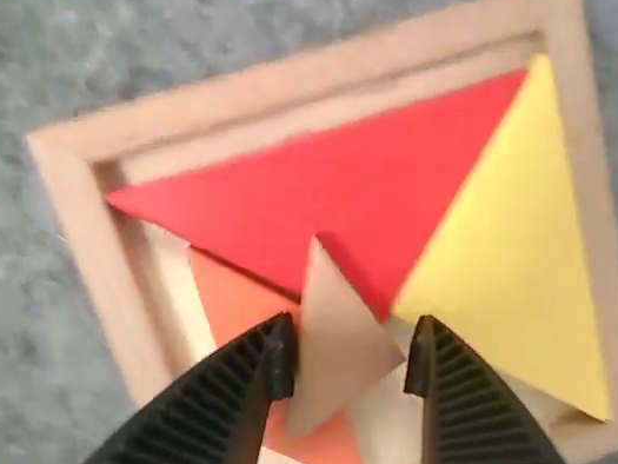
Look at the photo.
Q1. Let me know the depth of the tan triangle @ (340, 332). Give it in cm.
A1. About 12 centimeters

Q2. Let me know the depth of the wooden tray @ (81, 243). Give it in cm.
A2. About 12 centimeters

Q3. Let me know the depth of the surface at (165, 315). Give it in cm.
A3. About 13 centimeters

Q4. Let me know the depth of the surface at (197, 152). Give it in cm.
A4. About 12 centimeters

Q5. Let me know the depth of the surface at (168, 2). Give it in cm.
A5. About 12 centimeters

Q6. Let me know the depth of the surface at (407, 311). Give it in cm.
A6. About 13 centimeters

